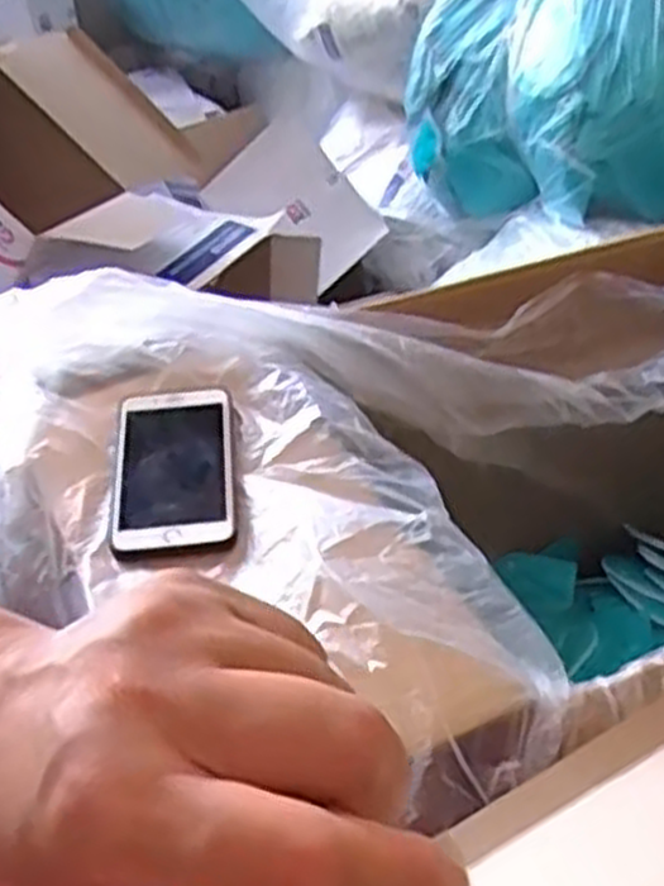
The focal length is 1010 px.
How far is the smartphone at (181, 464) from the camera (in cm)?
68.9
